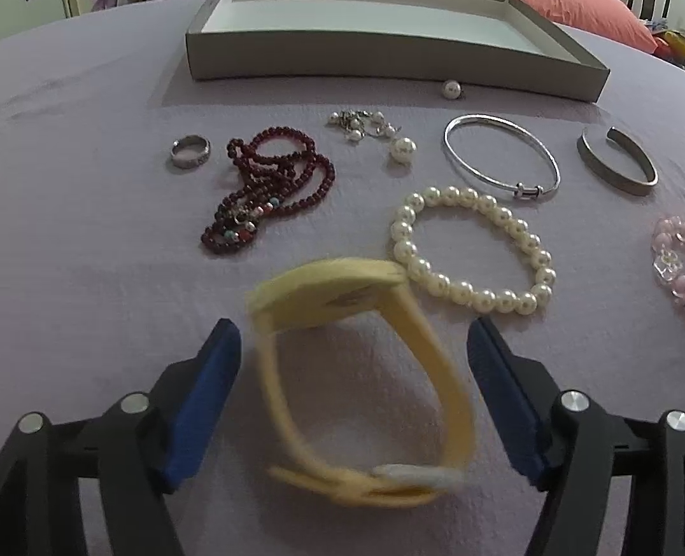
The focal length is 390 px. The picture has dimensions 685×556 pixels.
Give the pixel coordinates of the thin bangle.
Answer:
(503, 154)

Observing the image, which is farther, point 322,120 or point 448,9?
point 448,9

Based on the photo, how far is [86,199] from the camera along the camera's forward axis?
162 millimetres

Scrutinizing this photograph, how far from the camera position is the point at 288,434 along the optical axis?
10.2 centimetres

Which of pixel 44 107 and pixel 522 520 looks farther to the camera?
pixel 44 107

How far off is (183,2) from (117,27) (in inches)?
3.20

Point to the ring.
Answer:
(190, 152)

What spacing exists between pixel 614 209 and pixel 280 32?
22.9cm

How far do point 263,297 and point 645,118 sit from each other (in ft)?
1.249

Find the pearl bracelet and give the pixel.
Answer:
[473,252]

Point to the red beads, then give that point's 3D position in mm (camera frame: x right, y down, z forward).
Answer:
(267,187), at (-33, -40, 169)

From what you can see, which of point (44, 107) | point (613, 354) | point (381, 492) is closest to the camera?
point (381, 492)

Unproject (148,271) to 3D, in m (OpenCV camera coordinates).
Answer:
(-0.078, -0.001, 0.144)

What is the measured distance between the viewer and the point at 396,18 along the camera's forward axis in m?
0.313

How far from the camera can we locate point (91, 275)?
140 mm

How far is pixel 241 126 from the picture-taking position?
0.649 ft

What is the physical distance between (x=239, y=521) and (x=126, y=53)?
33.1 cm

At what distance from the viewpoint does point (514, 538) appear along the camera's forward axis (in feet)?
0.325

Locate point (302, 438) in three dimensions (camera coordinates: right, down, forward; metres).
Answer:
(-0.013, 0.051, 0.117)

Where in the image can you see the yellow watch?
[361,371]

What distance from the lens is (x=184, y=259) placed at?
0.149 m

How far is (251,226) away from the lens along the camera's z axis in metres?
0.149

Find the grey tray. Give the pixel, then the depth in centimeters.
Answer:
(395, 63), 22.7 centimeters
